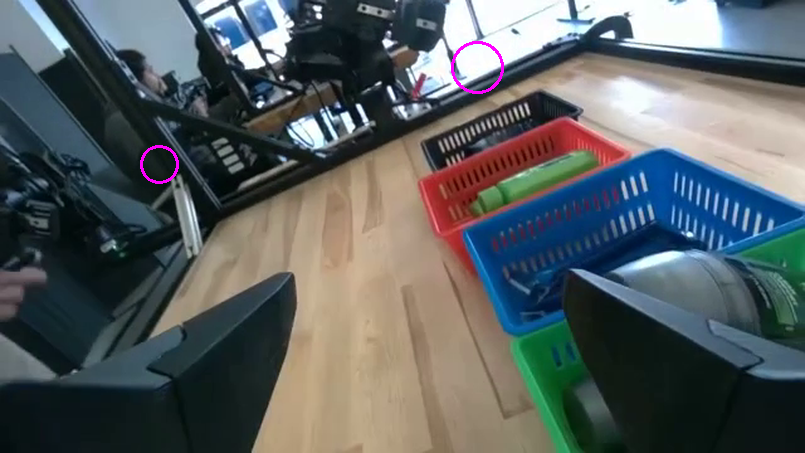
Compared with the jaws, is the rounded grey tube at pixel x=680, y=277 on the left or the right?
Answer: Right.
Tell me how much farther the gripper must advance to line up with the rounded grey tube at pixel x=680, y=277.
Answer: About 4.6 centimeters.
